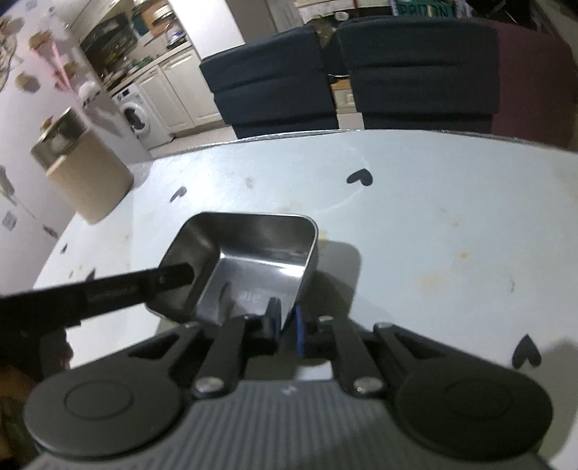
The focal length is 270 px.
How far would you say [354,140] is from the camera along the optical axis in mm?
304

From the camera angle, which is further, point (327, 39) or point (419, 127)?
point (327, 39)

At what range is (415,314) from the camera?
16.9cm

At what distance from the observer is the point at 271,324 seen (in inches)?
4.00

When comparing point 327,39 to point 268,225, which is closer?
point 268,225

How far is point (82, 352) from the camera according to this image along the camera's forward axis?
0.822ft

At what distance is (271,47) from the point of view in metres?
0.533

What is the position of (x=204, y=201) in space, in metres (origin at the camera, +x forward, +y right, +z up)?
(0.329, -0.108, 0.056)

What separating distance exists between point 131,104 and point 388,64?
2.790 m

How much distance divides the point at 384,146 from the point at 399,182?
6.3 centimetres

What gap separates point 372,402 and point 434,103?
2.227 ft

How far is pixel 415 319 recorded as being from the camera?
0.168 m

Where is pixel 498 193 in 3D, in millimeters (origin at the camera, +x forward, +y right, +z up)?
(196, 200, 50)

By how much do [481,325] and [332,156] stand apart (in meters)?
0.235

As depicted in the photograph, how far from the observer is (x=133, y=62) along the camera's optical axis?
2.240 metres

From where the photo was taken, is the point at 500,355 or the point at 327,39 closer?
the point at 500,355

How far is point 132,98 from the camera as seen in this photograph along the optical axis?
2.148m

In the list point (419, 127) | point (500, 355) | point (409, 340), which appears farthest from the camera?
point (419, 127)

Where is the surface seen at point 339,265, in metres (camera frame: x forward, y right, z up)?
(0.214, 0.041, -0.016)

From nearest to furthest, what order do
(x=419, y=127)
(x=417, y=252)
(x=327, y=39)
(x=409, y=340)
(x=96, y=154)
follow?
(x=409, y=340) → (x=417, y=252) → (x=96, y=154) → (x=419, y=127) → (x=327, y=39)

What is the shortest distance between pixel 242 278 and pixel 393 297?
0.386ft

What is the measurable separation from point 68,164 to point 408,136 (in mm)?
527

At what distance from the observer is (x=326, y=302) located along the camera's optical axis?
198 millimetres
